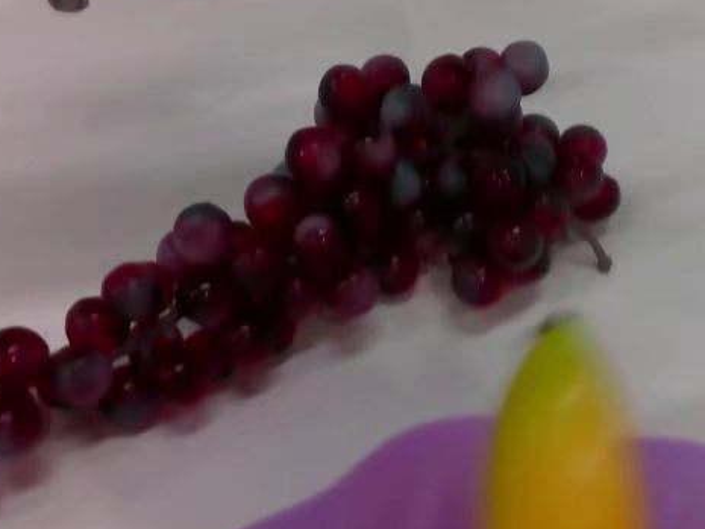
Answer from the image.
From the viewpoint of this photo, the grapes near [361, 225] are 372 millimetres away.
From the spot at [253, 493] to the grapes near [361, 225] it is 112 millimetres.
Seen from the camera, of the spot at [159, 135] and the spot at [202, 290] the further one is the spot at [159, 135].
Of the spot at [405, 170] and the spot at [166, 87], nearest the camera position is the spot at [405, 170].
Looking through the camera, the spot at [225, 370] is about 360 millimetres away.
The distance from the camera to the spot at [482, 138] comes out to 385 millimetres.
